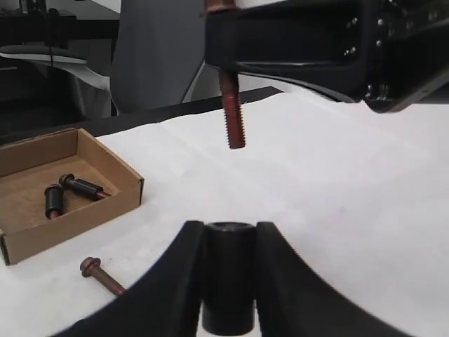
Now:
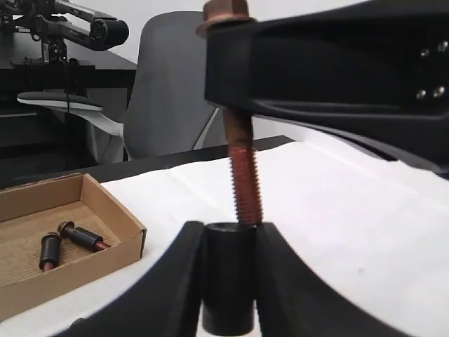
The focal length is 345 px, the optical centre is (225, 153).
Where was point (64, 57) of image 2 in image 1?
[44, 8]
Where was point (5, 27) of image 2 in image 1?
out of view
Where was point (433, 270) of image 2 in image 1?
[407, 208]
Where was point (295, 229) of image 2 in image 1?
[282, 176]
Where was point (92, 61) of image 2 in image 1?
[72, 11]
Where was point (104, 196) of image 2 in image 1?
[100, 150]
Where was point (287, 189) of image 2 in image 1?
[275, 139]
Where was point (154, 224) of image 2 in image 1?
[151, 175]
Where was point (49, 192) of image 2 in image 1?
[46, 146]
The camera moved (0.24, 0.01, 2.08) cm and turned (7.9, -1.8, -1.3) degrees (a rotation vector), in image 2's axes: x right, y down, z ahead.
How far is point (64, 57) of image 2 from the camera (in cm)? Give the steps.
In image 1: (44, 8)
Lens distortion: small
With the camera's turn undone = (44, 8) rotated by (-7.9, 1.8, 1.3) degrees = (68, 59)
Disparity in x = 68 - 64 = 4 px, too small to triangulate
Depth ≈ 117.4 cm
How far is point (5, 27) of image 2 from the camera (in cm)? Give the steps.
In image 1: out of view, so can't triangulate
Depth ≈ 171.1 cm
